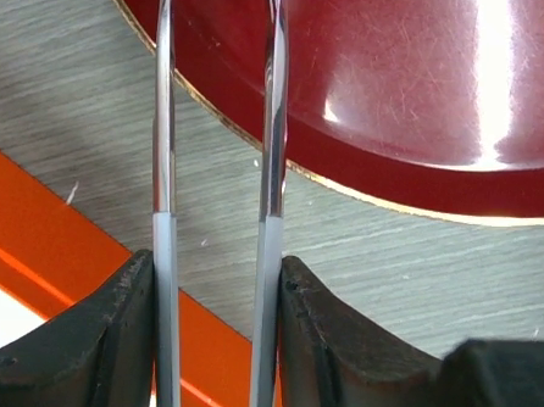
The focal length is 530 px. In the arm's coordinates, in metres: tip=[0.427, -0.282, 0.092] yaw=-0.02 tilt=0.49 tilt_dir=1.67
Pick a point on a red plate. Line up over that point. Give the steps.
Red plate: at (515, 88)
Spot straight below the gripper: (227, 181)
Gap right in the picture ≈ 0.102 m
Gap up in the picture ≈ 0.040 m
Picture right, in the arm's axes = (cos(yaw), sin(yaw)) = (cos(-0.02), sin(-0.02)) = (1.000, -0.020)
Picture up, in the arm's axes = (-sin(yaw), cos(yaw)) = (0.020, 1.000)
Move = gap right × picture right + gap up × picture up = 0.102 × (1.000, -0.020) + 0.040 × (0.020, 1.000) = (0.103, 0.038) m
Goal = tip + move = (0.427, -0.282) + (0.103, 0.038) = (0.530, -0.244) m
Length of the move = √(0.103² + 0.038²) = 0.110 m
Lined up before moving (within 0.02 m)? 0.110 ≥ 0.02, so no
